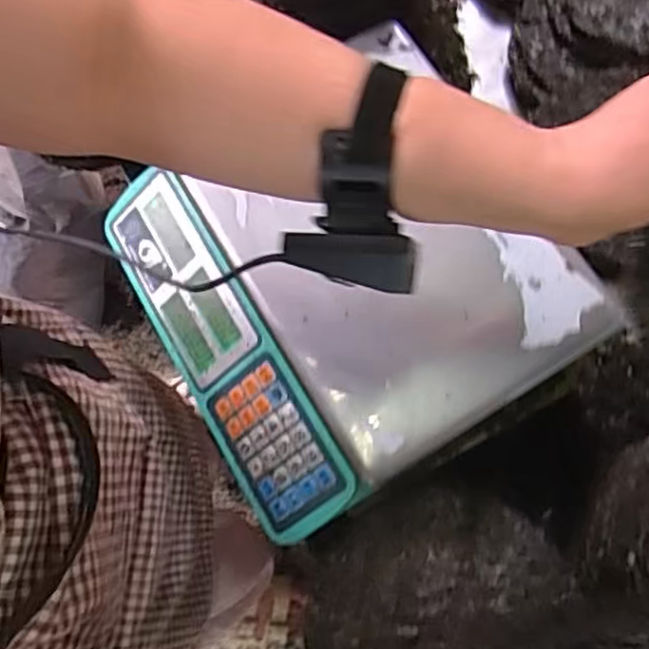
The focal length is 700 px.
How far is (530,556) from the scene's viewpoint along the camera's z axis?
54.7 cm

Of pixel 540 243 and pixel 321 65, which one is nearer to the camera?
pixel 321 65

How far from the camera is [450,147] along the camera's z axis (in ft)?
1.05

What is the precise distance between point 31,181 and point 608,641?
0.95m

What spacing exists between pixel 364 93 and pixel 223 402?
12.66 inches

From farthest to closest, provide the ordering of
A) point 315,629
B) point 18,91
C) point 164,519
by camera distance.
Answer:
point 164,519, point 315,629, point 18,91

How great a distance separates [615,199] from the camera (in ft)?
1.04

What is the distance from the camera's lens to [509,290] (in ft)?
1.72

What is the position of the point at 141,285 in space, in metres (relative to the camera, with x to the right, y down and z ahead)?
(-0.159, -0.035, 0.618)

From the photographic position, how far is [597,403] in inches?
26.52

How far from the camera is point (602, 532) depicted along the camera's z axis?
0.53 meters

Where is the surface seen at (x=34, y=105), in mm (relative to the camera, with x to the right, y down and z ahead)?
(-126, -95, 305)

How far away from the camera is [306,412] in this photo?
1.740ft

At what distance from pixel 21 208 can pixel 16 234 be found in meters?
0.04

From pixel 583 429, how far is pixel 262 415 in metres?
0.32

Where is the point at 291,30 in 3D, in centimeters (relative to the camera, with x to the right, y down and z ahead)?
(-1.6, -13.8, 32.2)

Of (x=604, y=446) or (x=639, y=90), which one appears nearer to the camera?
(x=639, y=90)

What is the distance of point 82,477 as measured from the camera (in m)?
0.41

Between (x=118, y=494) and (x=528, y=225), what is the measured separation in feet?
1.08

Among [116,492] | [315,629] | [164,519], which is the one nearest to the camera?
[116,492]

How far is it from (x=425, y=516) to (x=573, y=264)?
22.7 centimetres

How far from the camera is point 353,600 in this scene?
0.55 meters

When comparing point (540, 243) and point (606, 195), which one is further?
point (540, 243)
